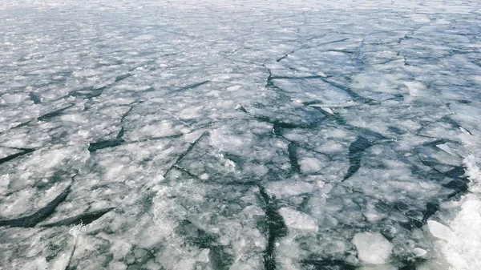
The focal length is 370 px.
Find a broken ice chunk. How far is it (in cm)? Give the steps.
Position in the image: (372, 247)
Opposite edges: (353, 238), (388, 255)
Span in the image = sqrt((388 - 353)^2 + (255 - 238)^2) = 39 px
Physical span ≈ 45.0 cm
Distance = focal length * physical span / span in the image = 370 * 45.0 / 39 = 426.9 cm
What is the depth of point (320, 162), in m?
5.725
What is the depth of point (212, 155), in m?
5.978
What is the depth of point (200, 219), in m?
4.630
